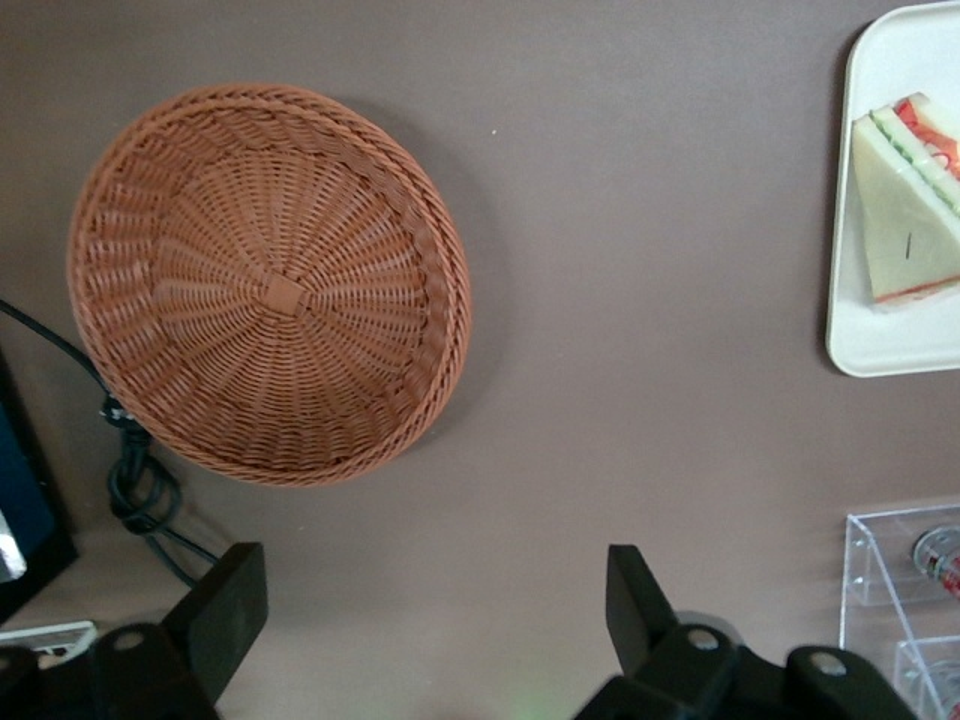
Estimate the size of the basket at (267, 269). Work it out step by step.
Real size ~ 28.8 cm
Edge pixels: (121, 135), (420, 434)
Apparent size = sqrt((420 - 121)**2 + (434 - 135)**2) = 423 px
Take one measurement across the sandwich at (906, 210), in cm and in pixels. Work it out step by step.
Real size ~ 14.2 cm
Edge pixels: (906, 98), (906, 299)
Apparent size = 299 - 98 = 201 px
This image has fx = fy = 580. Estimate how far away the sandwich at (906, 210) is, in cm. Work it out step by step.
Distance from the camera = focal length * real size / apparent size = 580 * 14.2 / 201 = 41.0 cm
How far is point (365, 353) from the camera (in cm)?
46.7
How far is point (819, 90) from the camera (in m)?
0.415
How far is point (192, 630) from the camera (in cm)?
11.3
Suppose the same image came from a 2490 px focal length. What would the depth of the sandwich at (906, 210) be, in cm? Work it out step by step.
Distance from the camera = focal length * real size / apparent size = 2490 * 14.2 / 201 = 175.9 cm
